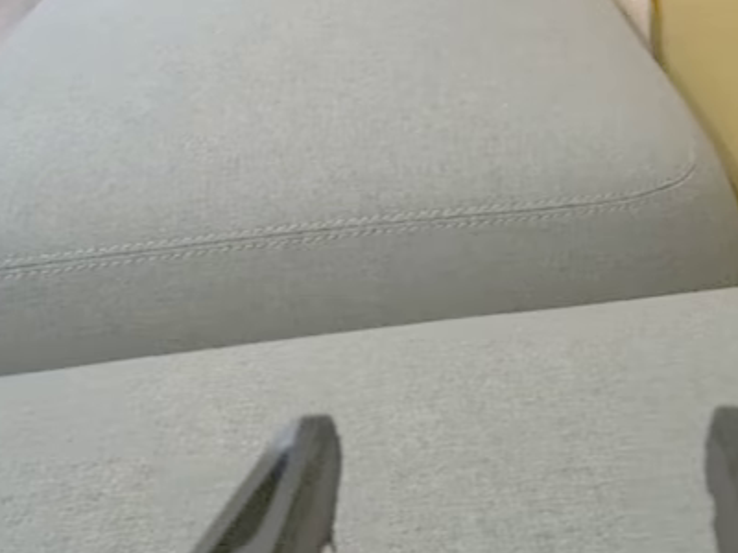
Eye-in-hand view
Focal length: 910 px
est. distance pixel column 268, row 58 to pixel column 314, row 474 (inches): 23.3
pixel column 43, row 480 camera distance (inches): 11.9
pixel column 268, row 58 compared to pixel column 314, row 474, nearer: pixel column 314, row 474
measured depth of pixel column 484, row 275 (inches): 20.2
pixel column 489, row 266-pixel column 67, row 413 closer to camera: pixel column 67, row 413
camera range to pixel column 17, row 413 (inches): 13.8
